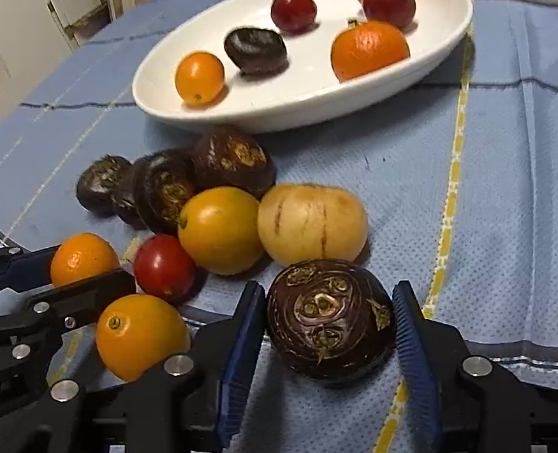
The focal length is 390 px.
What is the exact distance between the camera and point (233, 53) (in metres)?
0.25

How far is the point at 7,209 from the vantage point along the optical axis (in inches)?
11.76

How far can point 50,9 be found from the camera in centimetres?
112.6

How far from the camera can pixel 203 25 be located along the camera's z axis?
33.4cm

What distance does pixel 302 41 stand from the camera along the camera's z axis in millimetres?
293

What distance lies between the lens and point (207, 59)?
0.807 ft

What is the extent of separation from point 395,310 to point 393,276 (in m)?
0.03

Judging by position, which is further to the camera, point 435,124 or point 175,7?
point 175,7

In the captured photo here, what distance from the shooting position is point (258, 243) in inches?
6.24

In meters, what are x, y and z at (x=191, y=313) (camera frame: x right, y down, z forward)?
(-0.039, 0.038, 0.167)

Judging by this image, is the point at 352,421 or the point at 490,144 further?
the point at 490,144

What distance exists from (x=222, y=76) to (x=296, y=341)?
7.87 inches

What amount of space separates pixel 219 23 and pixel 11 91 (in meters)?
1.22

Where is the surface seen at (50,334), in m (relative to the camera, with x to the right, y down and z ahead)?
(-0.087, 0.042, 0.126)

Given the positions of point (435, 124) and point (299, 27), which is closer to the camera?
point (435, 124)

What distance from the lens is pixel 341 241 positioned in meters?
0.14

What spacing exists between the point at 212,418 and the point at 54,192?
0.905ft
